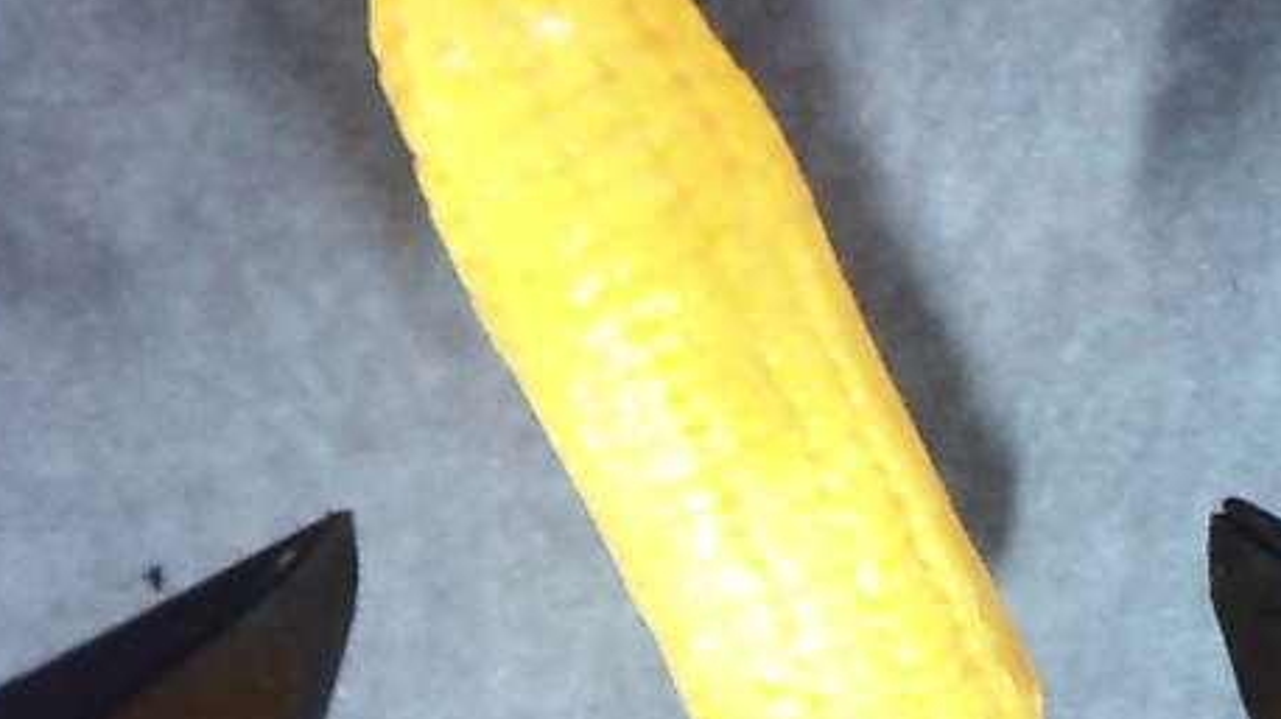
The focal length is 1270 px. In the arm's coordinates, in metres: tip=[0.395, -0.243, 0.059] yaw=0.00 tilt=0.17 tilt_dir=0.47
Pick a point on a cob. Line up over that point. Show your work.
Cob: pixel (695, 460)
Spot straight below the gripper: (781, 532)
Error right in the image ≈ -0.009 m
Error up in the image ≈ 0.008 m
Image right, in the arm's axes = (cos(yaw), sin(yaw)) = (cos(0.00), sin(0.00)) = (1.000, 0.000)
Image up, in the arm's axes = (-sin(yaw), cos(yaw)) = (0.000, 1.000)
Move = error right × image right + error up × image up = -0.009 × (1.000, 0.000) + 0.008 × (0.000, 1.000) = (-0.009, 0.008) m
Goal = tip + move = (0.395, -0.243) + (-0.009, 0.008) = (0.386, -0.235) m
Length of the move = √((-0.009)² + 0.008²) = 0.012 m
Lined up already (within 0.02 m)? 0.012 < 0.02, so yes
